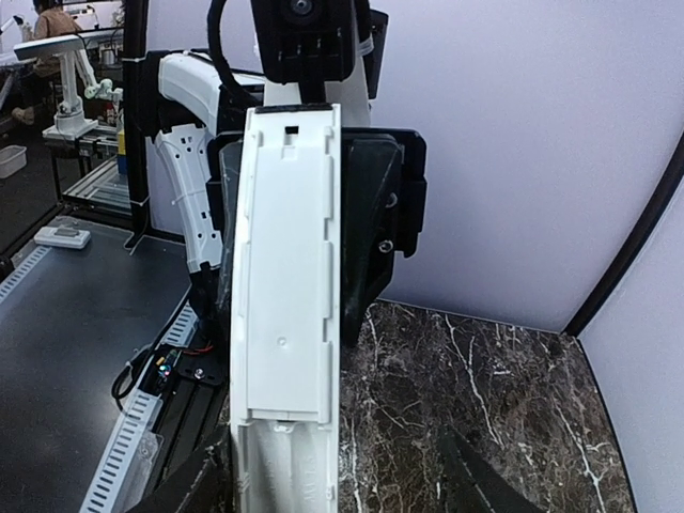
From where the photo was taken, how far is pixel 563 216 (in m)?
0.592

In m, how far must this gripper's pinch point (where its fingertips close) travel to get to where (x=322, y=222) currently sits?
0.061

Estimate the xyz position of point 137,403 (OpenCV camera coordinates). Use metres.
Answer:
(-0.263, 0.198, 0.421)

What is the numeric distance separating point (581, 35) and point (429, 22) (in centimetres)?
25.3

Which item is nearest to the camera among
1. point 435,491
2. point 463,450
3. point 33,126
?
point 463,450

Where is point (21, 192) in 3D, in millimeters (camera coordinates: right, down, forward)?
(-2142, -445, 1873)

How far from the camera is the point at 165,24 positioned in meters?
0.463

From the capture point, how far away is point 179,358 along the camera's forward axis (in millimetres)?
493

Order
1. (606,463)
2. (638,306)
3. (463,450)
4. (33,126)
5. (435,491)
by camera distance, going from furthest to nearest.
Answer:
1. (33,126)
2. (638,306)
3. (606,463)
4. (435,491)
5. (463,450)

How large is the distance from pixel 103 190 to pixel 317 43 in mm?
876

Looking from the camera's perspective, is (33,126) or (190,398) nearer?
(190,398)

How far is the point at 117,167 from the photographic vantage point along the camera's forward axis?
87.5 cm

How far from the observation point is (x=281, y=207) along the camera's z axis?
3.84 inches

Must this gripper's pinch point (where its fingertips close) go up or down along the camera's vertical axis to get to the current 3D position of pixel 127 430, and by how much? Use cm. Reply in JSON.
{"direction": "down", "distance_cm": 17.2}

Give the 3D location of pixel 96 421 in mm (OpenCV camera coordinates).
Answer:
(-312, 218, 383)

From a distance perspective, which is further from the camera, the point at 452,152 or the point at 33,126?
the point at 33,126

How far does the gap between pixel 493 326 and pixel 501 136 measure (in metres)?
0.380

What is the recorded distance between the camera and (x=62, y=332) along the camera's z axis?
46.9cm

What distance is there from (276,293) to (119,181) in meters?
0.935

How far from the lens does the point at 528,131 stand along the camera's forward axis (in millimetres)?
512

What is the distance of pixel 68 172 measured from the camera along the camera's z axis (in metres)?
1.353

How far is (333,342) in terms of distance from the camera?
0.305 feet

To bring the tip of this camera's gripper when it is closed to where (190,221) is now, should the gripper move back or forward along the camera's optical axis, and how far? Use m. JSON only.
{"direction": "forward", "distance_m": 0.334}

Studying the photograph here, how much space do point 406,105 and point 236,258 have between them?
0.494 metres

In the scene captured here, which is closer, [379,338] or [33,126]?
[379,338]

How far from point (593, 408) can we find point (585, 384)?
6.0 centimetres

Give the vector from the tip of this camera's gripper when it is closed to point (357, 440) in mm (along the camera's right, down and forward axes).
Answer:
(34, 198, 363)
